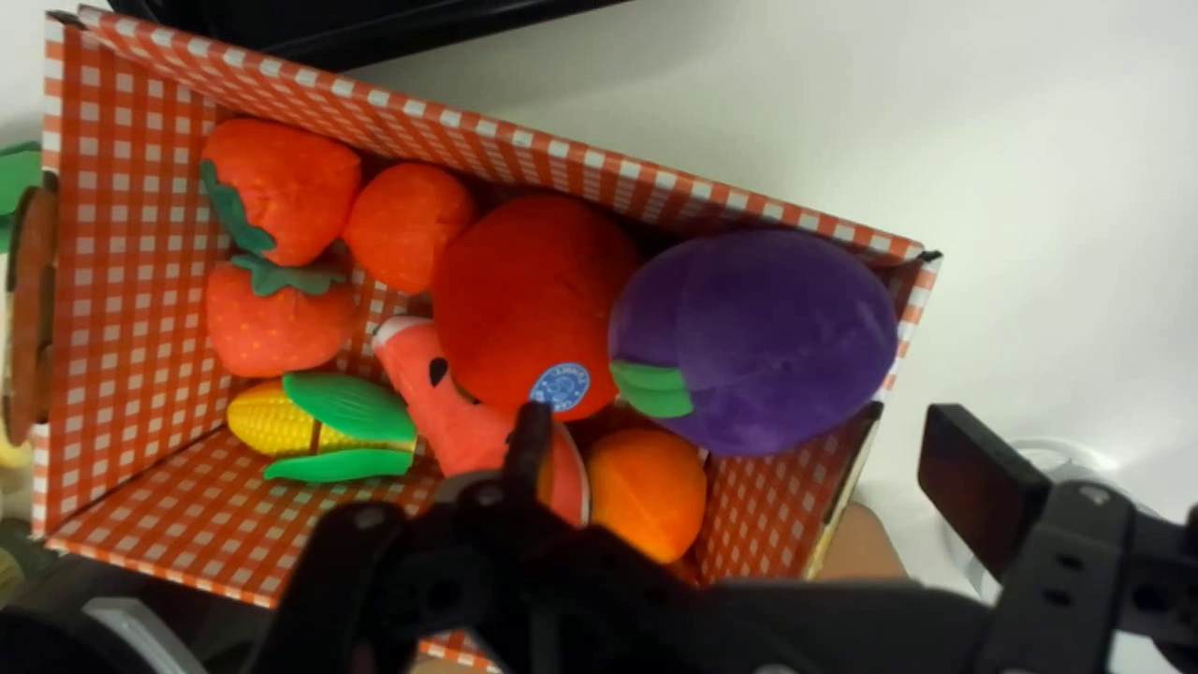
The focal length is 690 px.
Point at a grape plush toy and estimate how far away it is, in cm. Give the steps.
Position in the image: (763, 341)
Opposite edges: (610, 366), (895, 319)
Span in pixels = √((895 − 610)² + (366 − 319)²) = 289 px
Real span ≈ 8.1 cm
Distance from the camera = focal length × real span / span in pixels = 690 × 8.1 / 289 = 19.3 cm
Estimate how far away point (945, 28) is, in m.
0.269
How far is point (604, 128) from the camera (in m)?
0.287
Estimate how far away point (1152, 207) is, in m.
0.280
